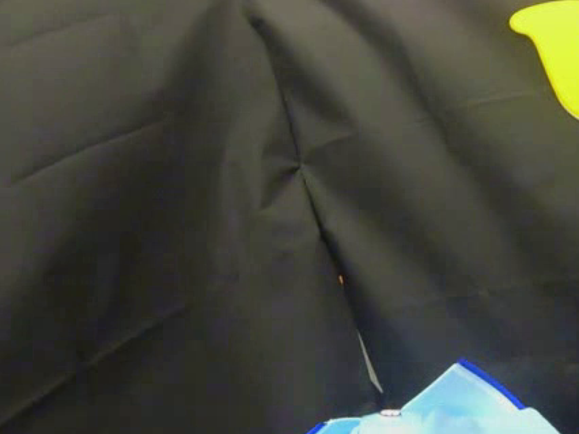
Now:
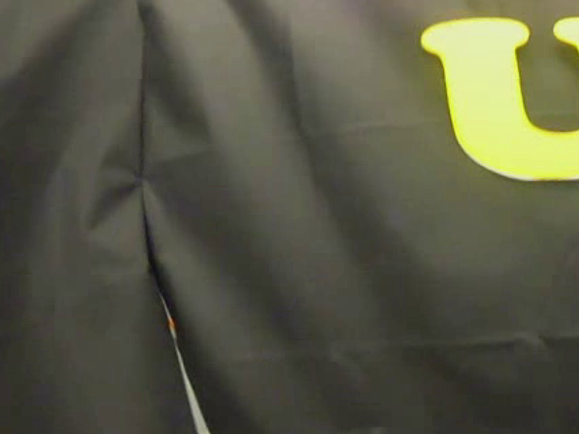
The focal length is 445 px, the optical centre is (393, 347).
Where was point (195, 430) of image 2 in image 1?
[365, 370]
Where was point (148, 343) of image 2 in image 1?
[325, 297]
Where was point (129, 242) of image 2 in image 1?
[299, 216]
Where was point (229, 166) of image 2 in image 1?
[373, 145]
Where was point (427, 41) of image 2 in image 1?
[515, 24]
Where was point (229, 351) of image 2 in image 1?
[395, 299]
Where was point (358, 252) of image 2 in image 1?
[496, 207]
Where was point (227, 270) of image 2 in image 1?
[387, 230]
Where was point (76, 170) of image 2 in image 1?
[238, 161]
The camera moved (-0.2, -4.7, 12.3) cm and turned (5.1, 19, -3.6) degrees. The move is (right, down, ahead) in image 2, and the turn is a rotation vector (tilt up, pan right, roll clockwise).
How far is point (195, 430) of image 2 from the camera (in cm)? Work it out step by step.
Match in image 1: (365, 370)
Lens distortion: too large to triangulate
Estimated depth ~ 71.3 cm
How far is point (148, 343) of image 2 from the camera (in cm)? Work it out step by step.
Match in image 1: (325, 297)
Lens distortion: too large to triangulate
Estimated depth ~ 63.5 cm
